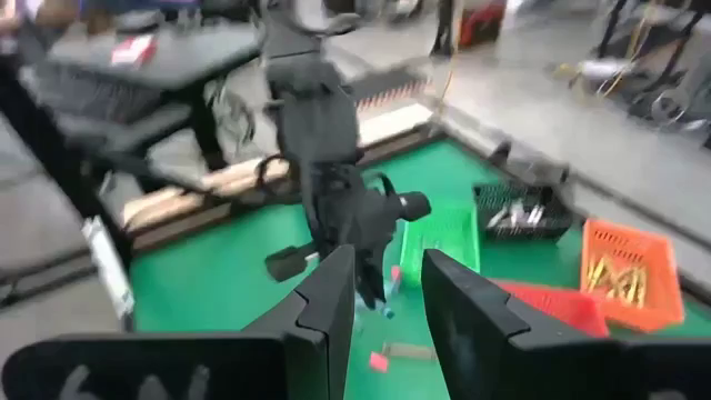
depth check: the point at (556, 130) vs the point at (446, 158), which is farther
point at (556, 130)
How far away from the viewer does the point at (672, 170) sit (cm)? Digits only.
207
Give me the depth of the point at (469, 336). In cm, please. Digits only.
7
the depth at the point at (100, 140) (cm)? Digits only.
82
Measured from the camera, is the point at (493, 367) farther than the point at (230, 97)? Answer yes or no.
no
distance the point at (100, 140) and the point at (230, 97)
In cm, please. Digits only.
82
